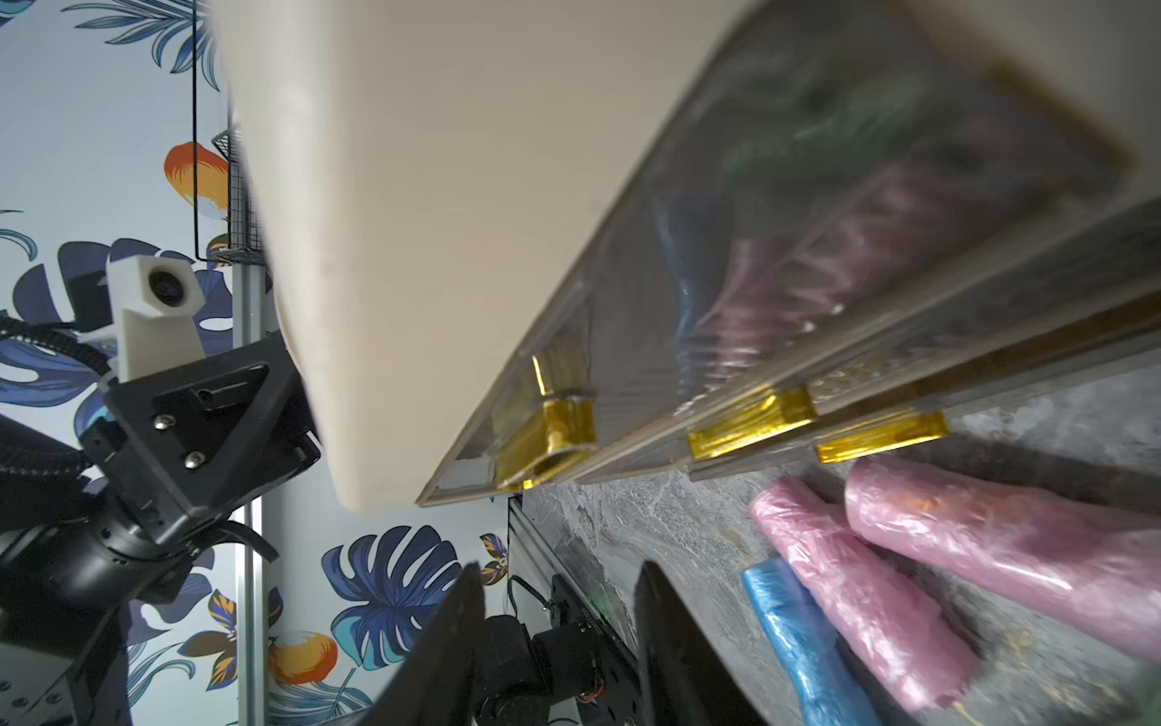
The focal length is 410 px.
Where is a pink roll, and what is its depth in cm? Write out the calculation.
Pixel: (884, 616)
Edge pixels: (831, 622), (892, 568)
Size in the image = √((892 − 831)² + (622 − 568)²) = 81 px
Actual size ≈ 3.9 cm
Depth = focal length × actual size / size in the image = 410 × 3.9 / 81 = 19.7 cm
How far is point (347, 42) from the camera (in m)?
0.034
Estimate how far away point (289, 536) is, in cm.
60.8
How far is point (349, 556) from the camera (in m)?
0.641
